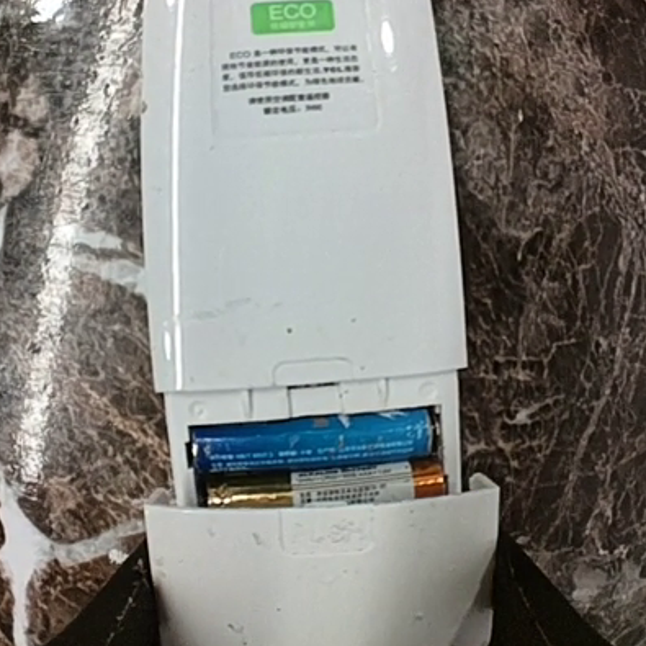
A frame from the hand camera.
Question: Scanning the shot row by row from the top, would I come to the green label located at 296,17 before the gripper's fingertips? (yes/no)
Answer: Yes.

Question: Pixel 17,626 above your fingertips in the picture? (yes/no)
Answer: No.

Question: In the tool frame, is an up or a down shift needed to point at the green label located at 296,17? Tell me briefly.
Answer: Go up.

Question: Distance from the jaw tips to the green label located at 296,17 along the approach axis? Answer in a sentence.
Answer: The gripper's remaining advance to be level with the green label located at 296,17 is 4.2 centimetres.

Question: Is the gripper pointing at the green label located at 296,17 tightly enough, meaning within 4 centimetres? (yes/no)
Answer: No

